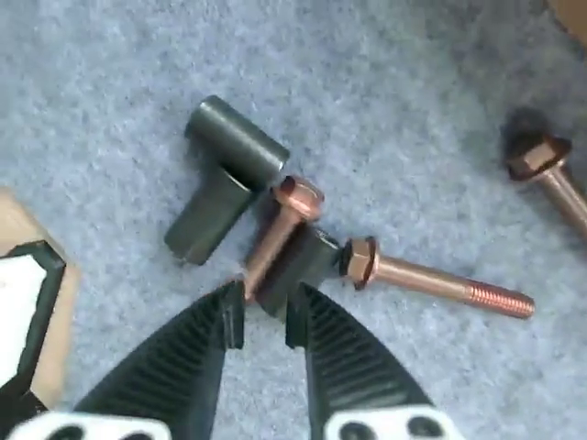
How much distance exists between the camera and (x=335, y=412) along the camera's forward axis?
0.259 ft

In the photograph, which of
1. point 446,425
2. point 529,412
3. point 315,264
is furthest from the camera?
point 529,412

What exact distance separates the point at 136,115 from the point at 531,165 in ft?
0.447

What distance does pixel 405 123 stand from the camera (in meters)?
0.149

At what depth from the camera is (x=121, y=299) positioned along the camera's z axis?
15.9cm

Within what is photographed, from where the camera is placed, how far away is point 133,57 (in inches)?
5.77

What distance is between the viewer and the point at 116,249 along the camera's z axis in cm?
15.6

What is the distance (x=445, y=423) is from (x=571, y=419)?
0.130m

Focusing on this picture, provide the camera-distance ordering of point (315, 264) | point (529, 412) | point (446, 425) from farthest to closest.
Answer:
1. point (529, 412)
2. point (315, 264)
3. point (446, 425)

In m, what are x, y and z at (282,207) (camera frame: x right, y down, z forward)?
(-0.001, -0.002, 0.145)

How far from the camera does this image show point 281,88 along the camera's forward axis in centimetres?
14.8

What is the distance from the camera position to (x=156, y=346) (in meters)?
0.097

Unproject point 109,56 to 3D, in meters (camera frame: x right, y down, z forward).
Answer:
(-0.062, -0.055, 0.146)

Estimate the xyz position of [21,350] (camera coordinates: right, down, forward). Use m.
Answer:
(-0.099, 0.052, 0.157)

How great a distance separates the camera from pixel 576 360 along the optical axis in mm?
161

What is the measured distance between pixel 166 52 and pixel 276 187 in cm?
6.1

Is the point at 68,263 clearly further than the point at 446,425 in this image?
Yes

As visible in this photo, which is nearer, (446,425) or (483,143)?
(446,425)

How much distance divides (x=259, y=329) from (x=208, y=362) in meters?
0.068

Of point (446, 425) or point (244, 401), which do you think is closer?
point (446, 425)

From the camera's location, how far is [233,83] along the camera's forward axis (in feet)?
0.484

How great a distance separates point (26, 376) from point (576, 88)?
230mm

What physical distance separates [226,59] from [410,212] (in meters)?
0.086
